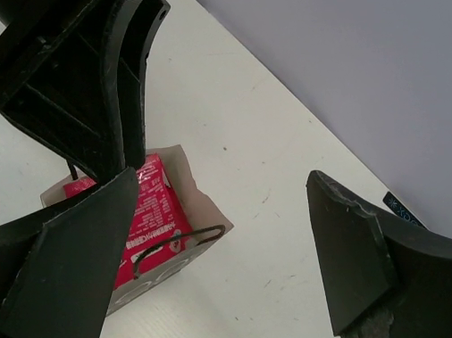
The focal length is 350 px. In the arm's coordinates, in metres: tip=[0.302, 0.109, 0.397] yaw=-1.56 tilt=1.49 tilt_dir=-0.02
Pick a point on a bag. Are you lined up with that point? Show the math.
Bag: pixel (205, 210)
Going straight down, the gripper lands at: (150, 275)
Error right in the image ≈ 0.042 m
Error up in the image ≈ 0.062 m
Image right, in the arm's axes = (cos(yaw), sin(yaw)) = (cos(-1.56), sin(-1.56)) = (0.011, -1.000)
Image up, in the arm's axes = (-sin(yaw), cos(yaw)) = (1.000, 0.011)
Move = error right · image right + error up · image up = 0.042 · (0.011, -1.000) + 0.062 · (1.000, 0.011) = (0.062, -0.041) m
Goal = tip + move = (0.302, 0.109) + (0.062, -0.041) = (0.364, 0.068) m
Distance to move = √(0.062² + (-0.041)²) = 0.074 m
Lined up (within 0.02 m)? 0.074 ≥ 0.02, so no
